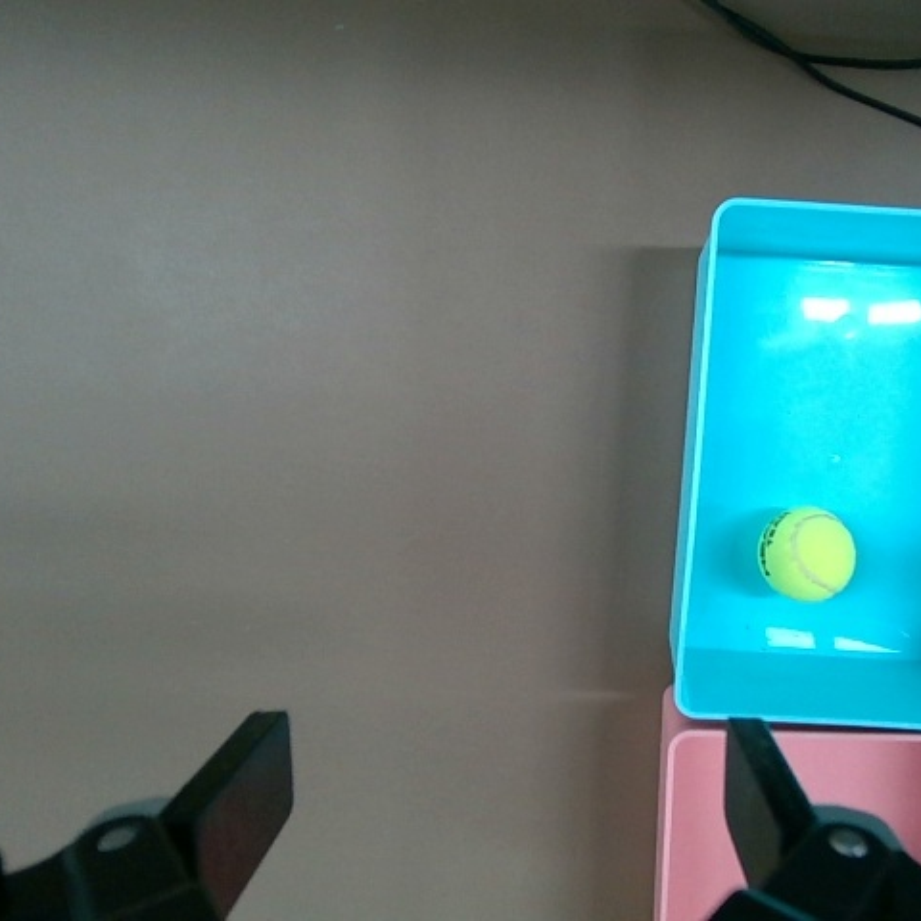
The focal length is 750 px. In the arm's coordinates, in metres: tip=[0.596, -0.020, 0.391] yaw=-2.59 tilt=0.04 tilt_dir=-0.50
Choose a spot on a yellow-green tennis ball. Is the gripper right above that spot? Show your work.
Yellow-green tennis ball: pixel (808, 551)
Going straight down, the gripper lands at: (555, 502)
Offset right in the picture ≈ 0.169 m
Offset up in the picture ≈ -0.027 m
Picture right, in the arm's axes = (cos(yaw), sin(yaw)) = (cos(-2.59), sin(-2.59)) = (-0.852, -0.524)
Picture up, in the arm's axes = (-sin(yaw), cos(yaw)) = (0.524, -0.852)
Move = offset right * picture right + offset up * picture up = 0.169 * (-0.852, -0.524) + (-0.027) * (0.524, -0.852) = (-0.158, -0.066) m
Target = tip + move = (0.596, -0.020) + (-0.158, -0.066) = (0.438, -0.086) m
Distance to move = sqrt((-0.158)^2 + (-0.066)^2) = 0.171 m
Lined up (within 0.02 m)? 0.171 >= 0.02, so no
